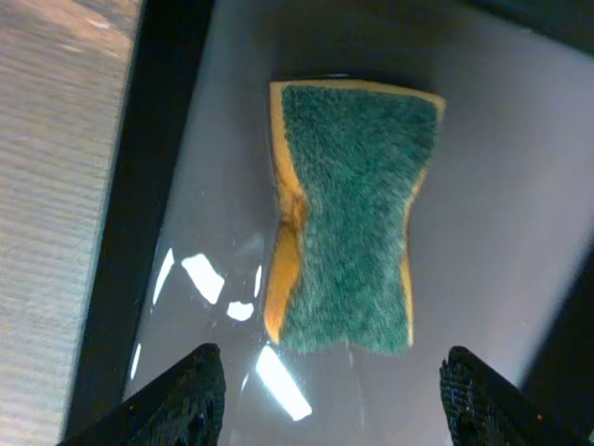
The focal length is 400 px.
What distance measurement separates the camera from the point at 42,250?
0.530 ft

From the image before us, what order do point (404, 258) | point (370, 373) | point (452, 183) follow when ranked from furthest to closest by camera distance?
1. point (370, 373)
2. point (452, 183)
3. point (404, 258)

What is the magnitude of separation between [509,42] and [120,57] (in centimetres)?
13.7

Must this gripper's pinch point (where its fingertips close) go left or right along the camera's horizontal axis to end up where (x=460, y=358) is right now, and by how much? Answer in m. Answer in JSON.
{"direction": "right", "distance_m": 0.027}

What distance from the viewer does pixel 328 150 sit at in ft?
0.397

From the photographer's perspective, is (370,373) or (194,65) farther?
(370,373)

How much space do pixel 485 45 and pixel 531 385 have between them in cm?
15.1

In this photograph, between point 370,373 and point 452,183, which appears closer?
point 452,183

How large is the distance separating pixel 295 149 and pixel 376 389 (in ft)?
0.396

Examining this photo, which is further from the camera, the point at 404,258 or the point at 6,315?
the point at 6,315

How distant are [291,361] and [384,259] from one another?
73 millimetres

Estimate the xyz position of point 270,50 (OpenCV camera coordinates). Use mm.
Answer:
(-9, -59, 138)

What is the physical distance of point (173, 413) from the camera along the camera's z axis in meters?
0.071

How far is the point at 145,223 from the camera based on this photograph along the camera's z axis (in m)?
0.142

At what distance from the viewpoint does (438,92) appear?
0.470 ft

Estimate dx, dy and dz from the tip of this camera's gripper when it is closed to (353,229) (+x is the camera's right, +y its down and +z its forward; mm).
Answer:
(10, -32, 32)

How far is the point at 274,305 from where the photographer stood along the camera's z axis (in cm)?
14.5

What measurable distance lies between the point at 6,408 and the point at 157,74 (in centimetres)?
16.1

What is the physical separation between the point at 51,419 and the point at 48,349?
0.035 meters

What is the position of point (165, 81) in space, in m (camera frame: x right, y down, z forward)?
(-0.038, -0.041, 0.121)

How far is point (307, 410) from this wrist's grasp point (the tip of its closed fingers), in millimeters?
102

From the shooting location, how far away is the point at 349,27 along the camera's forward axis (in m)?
0.137

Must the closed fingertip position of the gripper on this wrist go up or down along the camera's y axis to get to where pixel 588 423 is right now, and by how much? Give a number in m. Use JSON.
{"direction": "down", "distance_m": 0.046}

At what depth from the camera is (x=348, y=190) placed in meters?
0.123

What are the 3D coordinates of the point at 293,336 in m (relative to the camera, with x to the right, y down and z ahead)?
(-0.001, 0.039, 0.138)

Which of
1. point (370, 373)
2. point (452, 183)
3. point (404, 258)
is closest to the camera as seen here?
point (404, 258)

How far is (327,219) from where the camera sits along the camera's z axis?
126 mm
